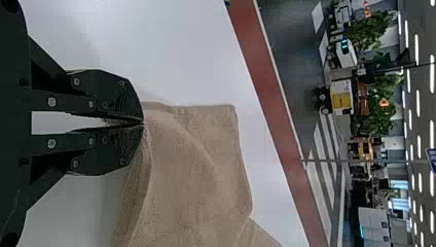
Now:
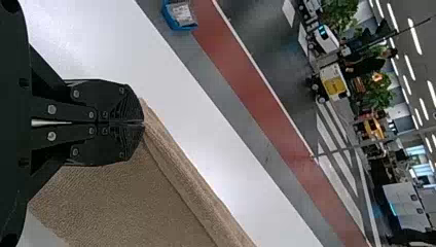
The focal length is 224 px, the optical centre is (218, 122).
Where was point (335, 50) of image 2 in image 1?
[351, 67]
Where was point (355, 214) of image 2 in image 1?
[326, 224]
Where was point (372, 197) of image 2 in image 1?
[346, 214]
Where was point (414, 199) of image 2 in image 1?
[384, 226]
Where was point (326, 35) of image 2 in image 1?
[347, 50]
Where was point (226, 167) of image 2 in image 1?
[245, 118]
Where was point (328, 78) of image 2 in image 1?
[337, 92]
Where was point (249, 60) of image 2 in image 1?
[268, 53]
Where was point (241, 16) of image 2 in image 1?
[272, 10]
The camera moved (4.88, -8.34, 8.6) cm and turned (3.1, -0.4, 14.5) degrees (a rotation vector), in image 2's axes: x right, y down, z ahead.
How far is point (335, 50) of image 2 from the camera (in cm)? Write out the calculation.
In image 1: (351, 67)
Lens distortion: small
With the camera's turn undone = (351, 67) rotated by (-3.1, 0.4, -14.5) degrees = (335, 48)
Shift in y = 48 - 50 = -2 px, too small to triangulate
Depth ≈ 622.9 cm
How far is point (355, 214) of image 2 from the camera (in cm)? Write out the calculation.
In image 1: (326, 224)
Lens distortion: small
With the camera's turn undone = (326, 224) rotated by (-3.1, 0.4, -14.5) degrees = (355, 208)
Shift in y = 208 - 214 = -6 px, too small to triangulate
Depth ≈ 439.3 cm
